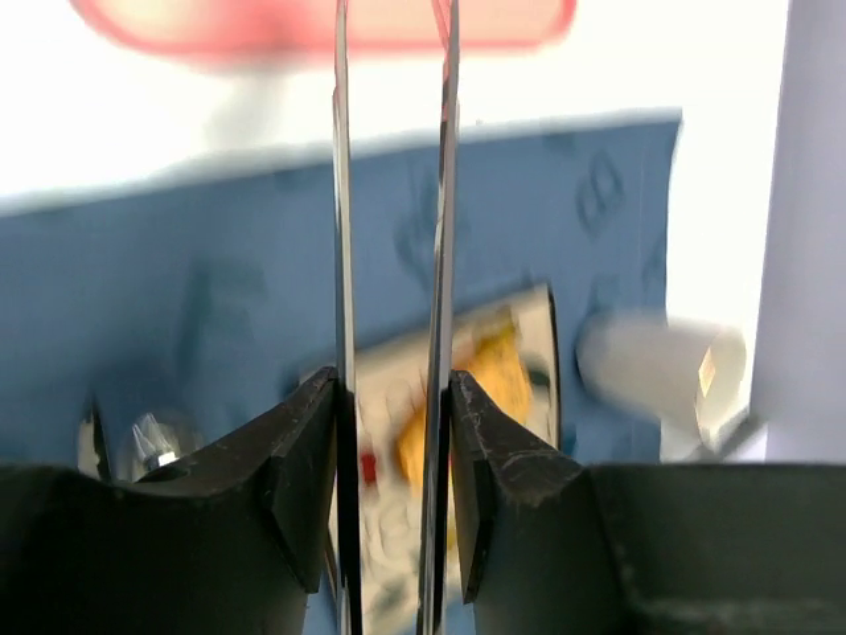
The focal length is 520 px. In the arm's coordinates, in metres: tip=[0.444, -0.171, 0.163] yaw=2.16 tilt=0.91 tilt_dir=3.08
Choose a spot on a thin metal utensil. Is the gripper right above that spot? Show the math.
Thin metal utensil: pixel (350, 519)
Going straight down, the gripper lands at: (228, 309)
Gap right in the image ≈ -0.021 m (measured in the arm's xy plane; from this camera angle, the point appears right of the landing spot)
Gap up in the image ≈ -0.030 m
Image right, in the arm's axes = (cos(yaw), sin(yaw)) = (cos(2.16), sin(2.16)) = (-0.556, 0.831)
Image up, in the arm's axes = (-sin(yaw), cos(yaw)) = (-0.831, -0.556)
Move = gap right × image right + gap up × image up = -0.021 × (-0.556, 0.831) + (-0.030) × (-0.831, -0.556) = (0.037, -0.001) m
New position = tip + move = (0.444, -0.171) + (0.037, -0.001) = (0.481, -0.172) m
Length of the move = √(0.037² + (-0.001)²) = 0.037 m
Lined up (within 0.02 m)? 0.037 ≥ 0.02, so no
